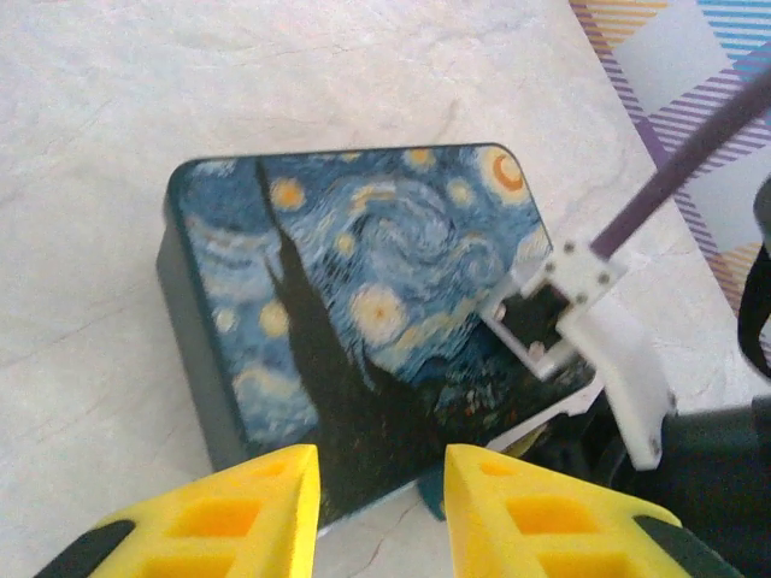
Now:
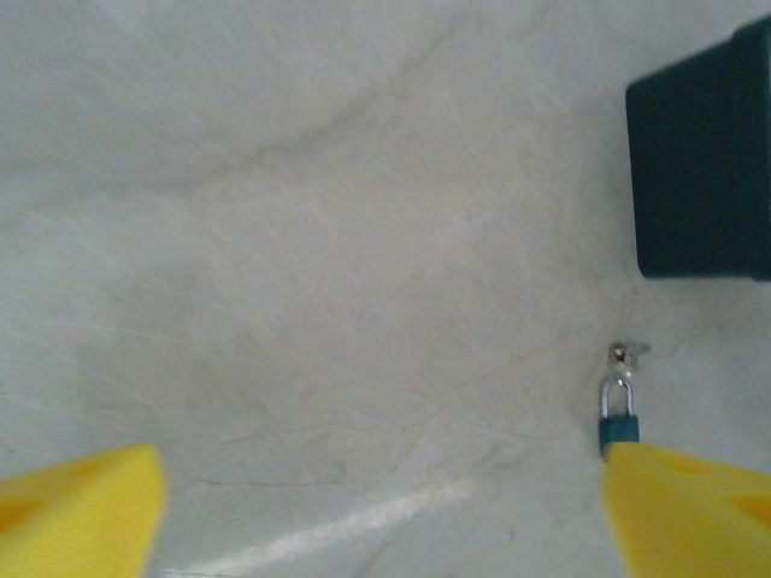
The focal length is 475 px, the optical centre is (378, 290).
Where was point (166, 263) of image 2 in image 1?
out of view
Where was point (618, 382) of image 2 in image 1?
out of view
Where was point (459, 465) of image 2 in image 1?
out of view
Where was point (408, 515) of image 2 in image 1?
out of view
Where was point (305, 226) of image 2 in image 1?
out of view
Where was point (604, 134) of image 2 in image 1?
[155, 326]
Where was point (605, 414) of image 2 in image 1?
out of view
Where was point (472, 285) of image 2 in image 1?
out of view
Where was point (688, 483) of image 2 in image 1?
on the gripper
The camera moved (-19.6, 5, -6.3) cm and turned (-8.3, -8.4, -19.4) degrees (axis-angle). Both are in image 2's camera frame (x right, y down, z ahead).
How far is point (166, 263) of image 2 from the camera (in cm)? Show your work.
In image 1: out of view, so can't triangulate
Depth ≈ 18.3 cm
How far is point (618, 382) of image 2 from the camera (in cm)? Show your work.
In image 1: out of view, so can't triangulate
Depth ≈ 28.3 cm
